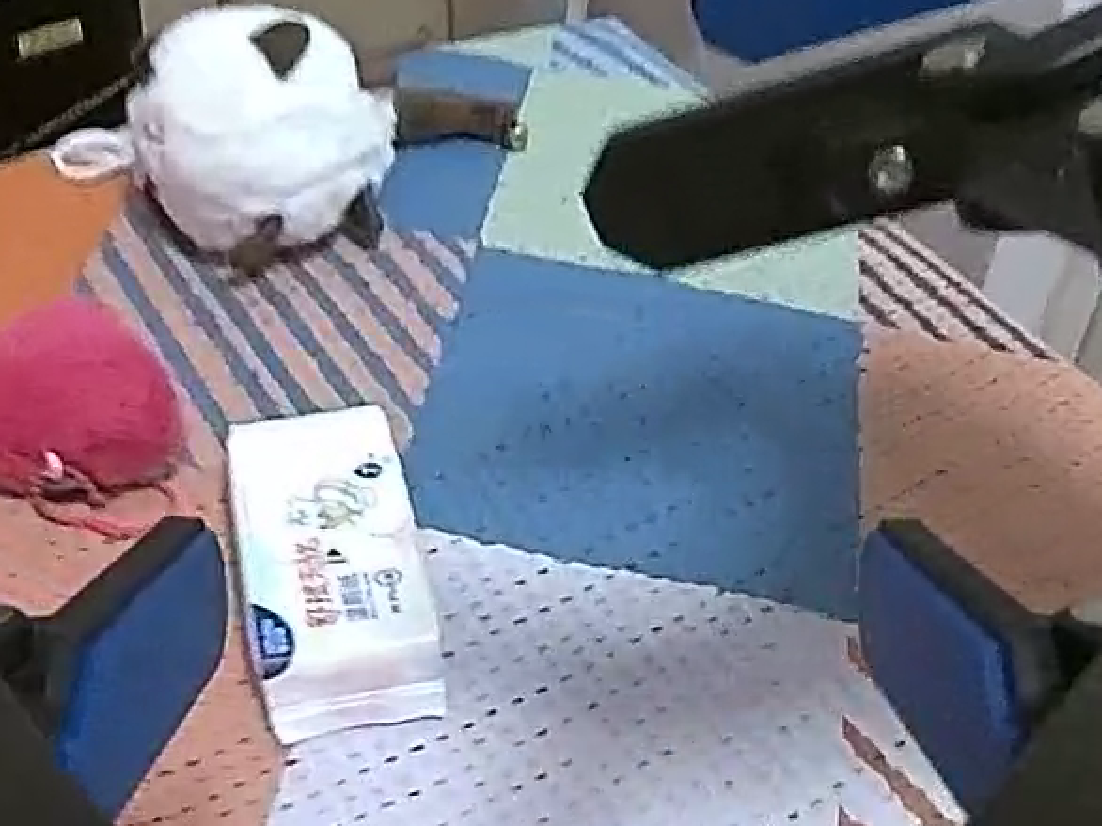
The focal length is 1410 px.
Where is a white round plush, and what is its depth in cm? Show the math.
Location: (260, 149)
Edges: (176, 19), (332, 234)
Apparent span = √((332 - 176)² + (234 - 19)²) = 266 px
Real span ≈ 8.1 cm
Distance from the camera = focal length × real span / apparent span = 1410 × 8.1 / 266 = 42.9 cm
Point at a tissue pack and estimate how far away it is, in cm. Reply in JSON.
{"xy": [335, 572], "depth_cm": 31.5}
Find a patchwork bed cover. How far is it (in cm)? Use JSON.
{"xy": [645, 413], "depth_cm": 39.5}
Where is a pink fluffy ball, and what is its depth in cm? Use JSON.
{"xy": [62, 403], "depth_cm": 33.6}
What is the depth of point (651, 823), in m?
0.287
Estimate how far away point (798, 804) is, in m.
0.293
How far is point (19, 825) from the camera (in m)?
0.071
